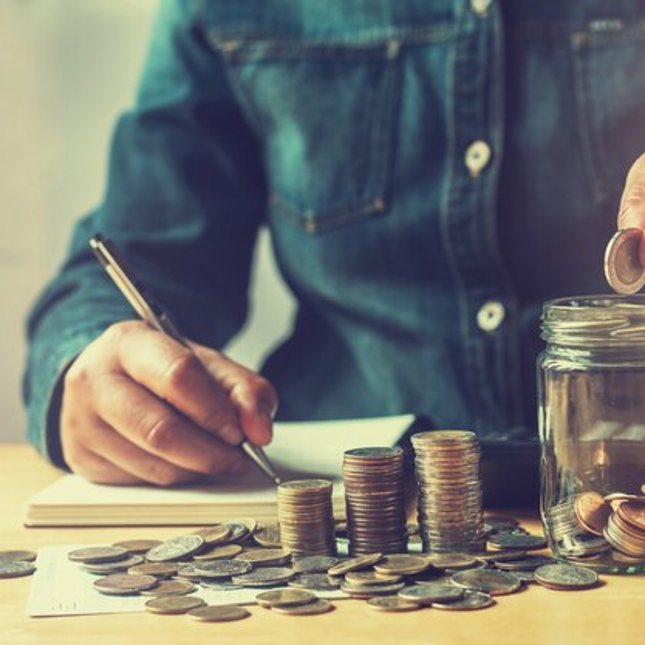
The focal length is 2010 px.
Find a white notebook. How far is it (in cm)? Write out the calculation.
Position in the image: (217, 492)
Edge pixels: (25, 523), (412, 424)
Span in pixels = sqrt((412 - 25)**2 + (523 - 424)**2) = 399 px
Physical span ~ 16.2 cm
Depth = focal length * physical span / span in pixels = 2010 * 16.2 / 399 = 81.6 cm
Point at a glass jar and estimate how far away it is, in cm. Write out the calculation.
Position in the image: (622, 432)
Edge pixels: (619, 296), (628, 571)
Span in pixels = sqrt((628 - 619)**2 + (571 - 296)**2) = 275 px
Physical span ~ 9.9 cm
Depth = focal length * physical span / span in pixels = 2010 * 9.9 / 275 = 72.4 cm
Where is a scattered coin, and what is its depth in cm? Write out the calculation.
Position in the image: (488, 580)
Edge pixels: (452, 577), (522, 585)
Span in pixels = sqrt((522 - 452)**2 + (585 - 577)**2) = 70 px
Physical span ~ 2.4 cm
Depth = focal length * physical span / span in pixels = 2010 * 2.4 / 70 = 68.9 cm
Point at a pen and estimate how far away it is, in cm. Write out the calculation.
Position in the image: (160, 324)
Edge pixels: (95, 237), (277, 484)
Span in pixels = sqrt((277 - 95)**2 + (484 - 237)**2) = 307 px
Physical span ~ 13.1 cm
Depth = focal length * physical span / span in pixels = 2010 * 13.1 / 307 = 85.8 cm
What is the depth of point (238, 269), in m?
1.105
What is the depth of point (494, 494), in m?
0.807
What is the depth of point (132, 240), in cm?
104.9
